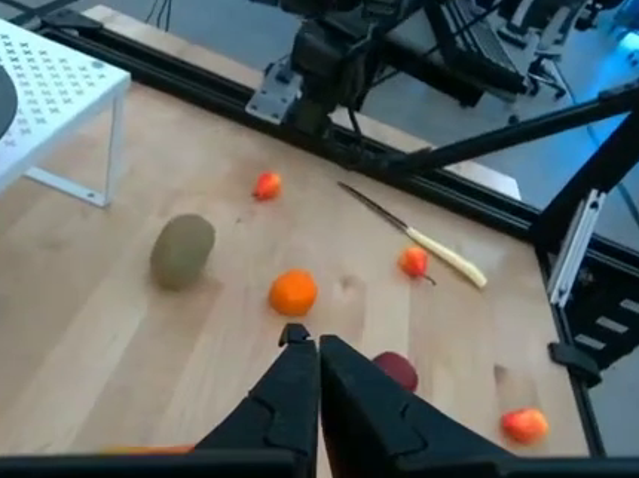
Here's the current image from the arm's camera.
(1) The olive-brown oval toy fruit at column 187, row 233 is how far from the camera? Tell me briefly.
Solution: 16.4 inches from the camera.
(2) What's the span of the olive-brown oval toy fruit at column 187, row 233 along its longest direction? Answer in a sentence.
Solution: I'd guess 2.7 inches.
(3) Give your best guess for how wide the olive-brown oval toy fruit at column 187, row 233 is. Tell me briefly.
Solution: About 1.7 inches.
